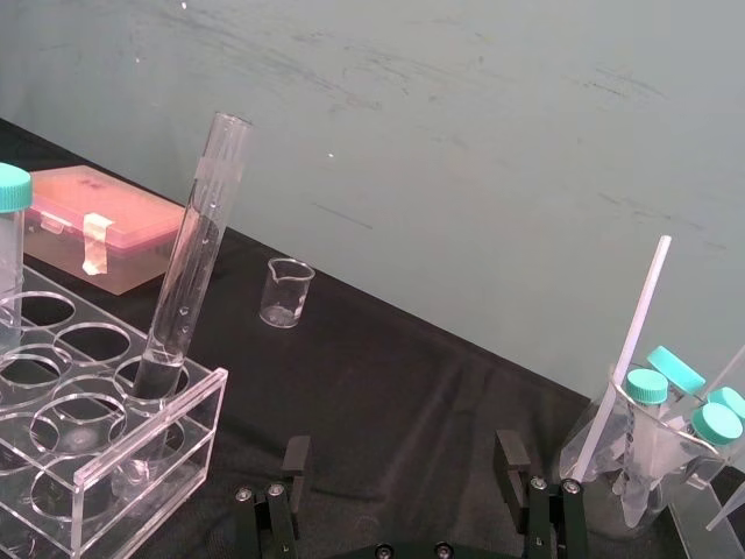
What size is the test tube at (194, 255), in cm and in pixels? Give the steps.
True size ≈ 12.8 cm
Opposite edges: (152, 398), (236, 117)
Size in the image = √((236 - 152)² + (398 - 117)²) = 293 px
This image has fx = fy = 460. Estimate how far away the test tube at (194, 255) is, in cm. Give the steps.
Distance from the camera = focal length × true size / size in the image = 460 × 12.8 / 293 = 20.1 cm
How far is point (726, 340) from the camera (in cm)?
65.3
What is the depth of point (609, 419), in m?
0.300
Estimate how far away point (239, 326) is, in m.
0.377
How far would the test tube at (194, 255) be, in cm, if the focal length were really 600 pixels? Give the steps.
Distance from the camera = focal length × true size / size in the image = 600 × 12.8 / 293 = 26.2 cm
